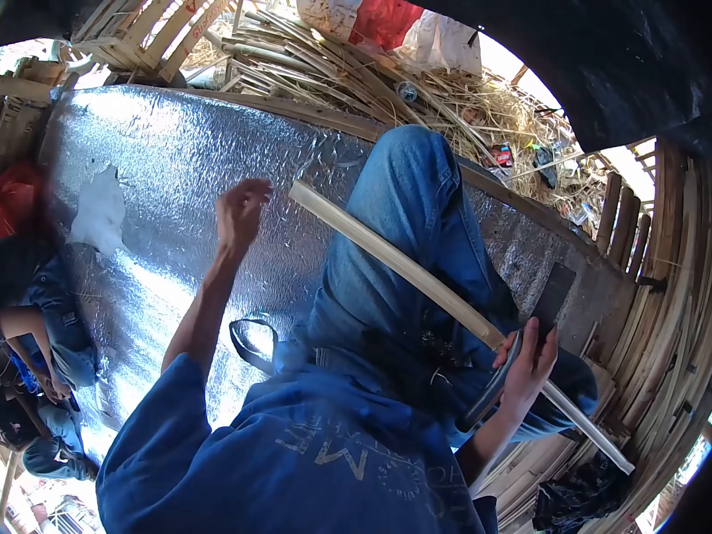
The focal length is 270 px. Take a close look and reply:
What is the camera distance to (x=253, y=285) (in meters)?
0.48

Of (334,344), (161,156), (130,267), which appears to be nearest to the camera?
(334,344)

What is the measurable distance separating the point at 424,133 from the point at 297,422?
1.247 feet

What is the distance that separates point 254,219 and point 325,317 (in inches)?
7.02

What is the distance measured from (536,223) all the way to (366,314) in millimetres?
410

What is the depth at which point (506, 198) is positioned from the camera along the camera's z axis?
0.47 meters

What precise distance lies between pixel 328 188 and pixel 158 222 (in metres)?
0.37

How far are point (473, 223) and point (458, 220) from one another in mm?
36

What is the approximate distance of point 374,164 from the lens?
0.36m

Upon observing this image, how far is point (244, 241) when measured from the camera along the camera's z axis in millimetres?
364

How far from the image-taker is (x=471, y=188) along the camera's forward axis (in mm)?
479

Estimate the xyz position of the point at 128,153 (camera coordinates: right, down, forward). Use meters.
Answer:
(-0.530, -0.270, 0.436)

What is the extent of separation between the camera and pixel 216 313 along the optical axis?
34.5cm

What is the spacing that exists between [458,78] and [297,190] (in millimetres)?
876

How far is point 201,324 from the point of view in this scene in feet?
1.05

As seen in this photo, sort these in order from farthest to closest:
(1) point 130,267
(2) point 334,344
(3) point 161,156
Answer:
(1) point 130,267 → (3) point 161,156 → (2) point 334,344

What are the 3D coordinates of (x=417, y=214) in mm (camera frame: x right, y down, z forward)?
(81, -69, 350)

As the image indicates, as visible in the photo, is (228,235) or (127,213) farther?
(127,213)

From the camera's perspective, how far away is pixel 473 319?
1.113 ft

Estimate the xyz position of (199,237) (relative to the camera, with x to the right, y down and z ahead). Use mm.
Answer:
(-300, -57, 464)

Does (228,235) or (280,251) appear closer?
(228,235)

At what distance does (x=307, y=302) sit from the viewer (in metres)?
0.49

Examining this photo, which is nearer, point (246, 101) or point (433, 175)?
point (433, 175)
